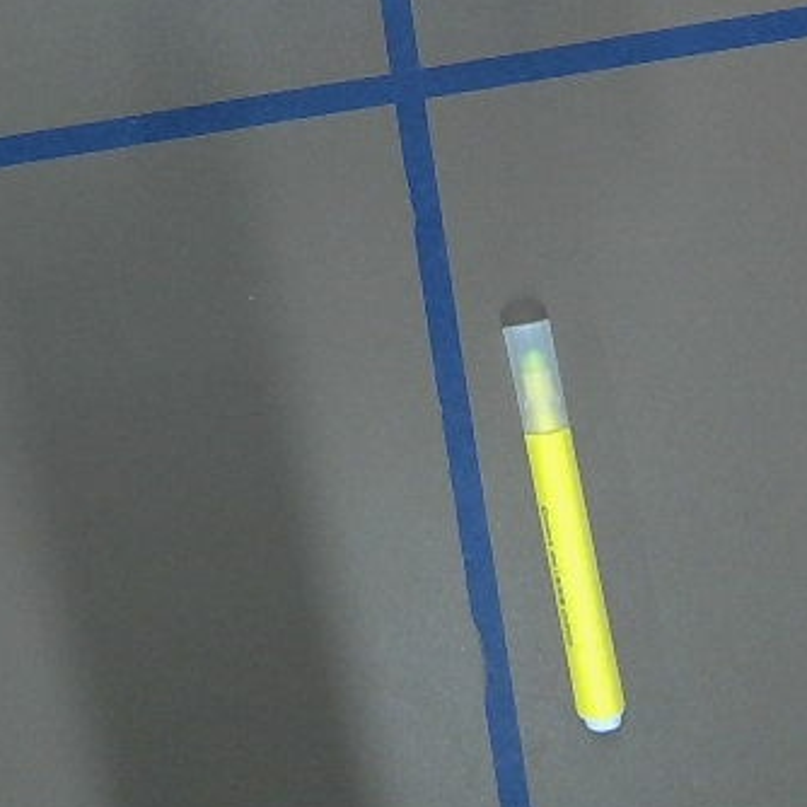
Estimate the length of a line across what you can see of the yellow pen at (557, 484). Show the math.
True size ≈ 13.3 cm
Edge pixels: (527, 324), (605, 730)
Size in the image = sqrt((605 - 527)^2 + (730 - 324)^2) = 413 px
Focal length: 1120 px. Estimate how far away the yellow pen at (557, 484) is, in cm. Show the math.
Distance from the camera = focal length * true size / size in the image = 1120 * 13.3 / 413 = 36.1 cm
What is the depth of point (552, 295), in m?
0.373
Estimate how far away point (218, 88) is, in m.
0.379
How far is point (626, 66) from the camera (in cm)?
37.1
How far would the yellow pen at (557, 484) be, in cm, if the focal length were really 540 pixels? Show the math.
Distance from the camera = focal length * true size / size in the image = 540 * 13.3 / 413 = 17.4 cm
